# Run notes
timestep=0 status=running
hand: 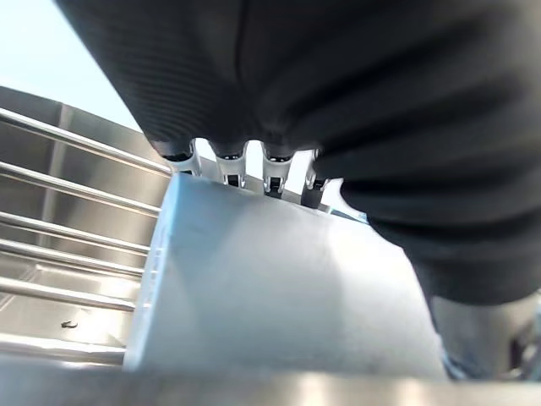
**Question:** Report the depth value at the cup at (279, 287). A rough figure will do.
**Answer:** That's 3 inches.

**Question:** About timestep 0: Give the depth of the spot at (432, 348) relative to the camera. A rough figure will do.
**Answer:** Depth: 4 inches.

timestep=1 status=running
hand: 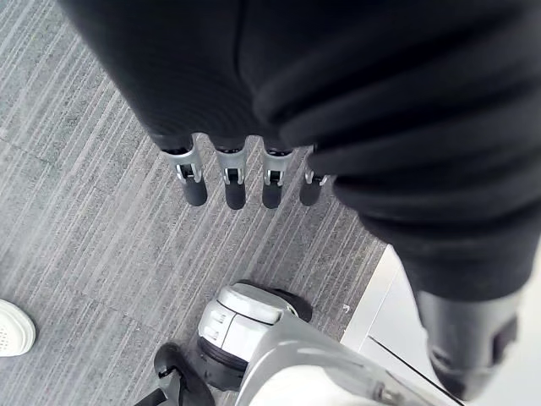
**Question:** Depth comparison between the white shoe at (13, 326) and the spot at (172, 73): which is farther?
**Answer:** Looks like the white shoe at (13, 326).

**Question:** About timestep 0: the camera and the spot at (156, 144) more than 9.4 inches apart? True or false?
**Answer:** false

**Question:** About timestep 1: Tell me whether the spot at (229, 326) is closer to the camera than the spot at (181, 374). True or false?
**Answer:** true

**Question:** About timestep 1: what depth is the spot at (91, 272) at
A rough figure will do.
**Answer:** Roughly 22 inches from the viewpoint.

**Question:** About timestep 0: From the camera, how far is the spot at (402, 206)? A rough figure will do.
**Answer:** Roughly 3 inches from the viewpoint.

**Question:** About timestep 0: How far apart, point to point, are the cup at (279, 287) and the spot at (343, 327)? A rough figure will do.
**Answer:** I'd say 1 inch.

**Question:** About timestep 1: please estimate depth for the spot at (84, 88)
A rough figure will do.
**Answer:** Approximately 21 inches.

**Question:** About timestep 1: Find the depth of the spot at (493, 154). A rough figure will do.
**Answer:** 2 inches, roughly.

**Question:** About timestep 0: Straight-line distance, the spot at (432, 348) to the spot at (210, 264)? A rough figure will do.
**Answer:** Estimated: 3 inches.

